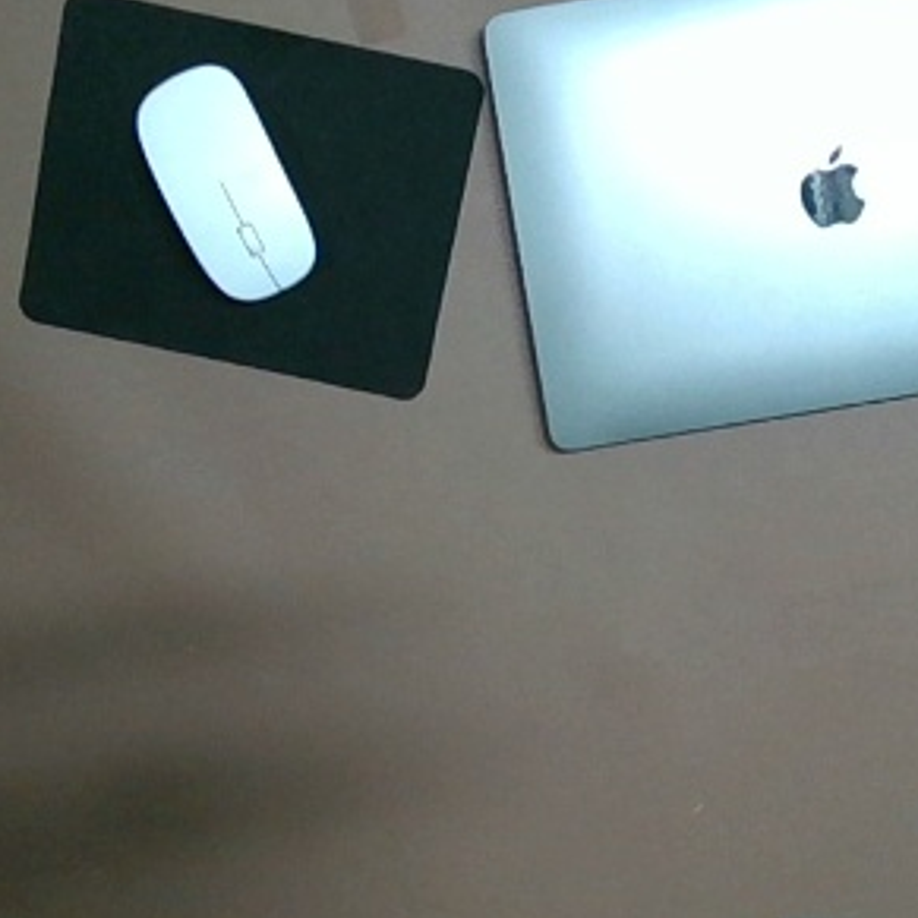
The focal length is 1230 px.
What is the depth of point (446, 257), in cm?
60.2
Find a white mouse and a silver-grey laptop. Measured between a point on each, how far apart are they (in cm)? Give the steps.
White mouse: pixel (203, 134), depth ≈ 57.5 cm
Silver-grey laptop: pixel (824, 181), depth ≈ 58.7 cm
Gap in the image plane ≈ 29.7 cm
Depth gap = 58.7 − 57.5 = 1.2 cm
Straight-line distance = √(gap in the image plane² + depth gap²) = √(29.7² + 1.2²) = 29.7 cm
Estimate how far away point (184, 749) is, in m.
0.645
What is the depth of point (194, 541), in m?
0.628
